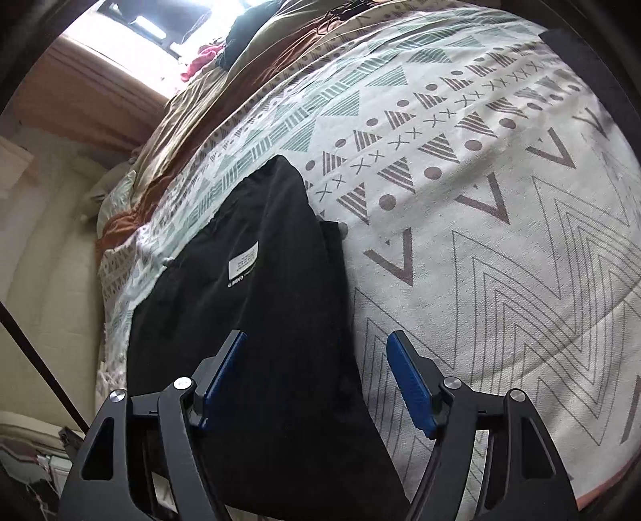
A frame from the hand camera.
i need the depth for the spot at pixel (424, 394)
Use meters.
approximately 0.076 meters
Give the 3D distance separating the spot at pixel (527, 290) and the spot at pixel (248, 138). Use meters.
approximately 0.551 meters
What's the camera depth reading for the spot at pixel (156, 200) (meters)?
approximately 0.775 meters
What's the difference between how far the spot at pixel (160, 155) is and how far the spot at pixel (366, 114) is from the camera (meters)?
approximately 0.645 meters
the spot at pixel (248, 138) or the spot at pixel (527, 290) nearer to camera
the spot at pixel (527, 290)
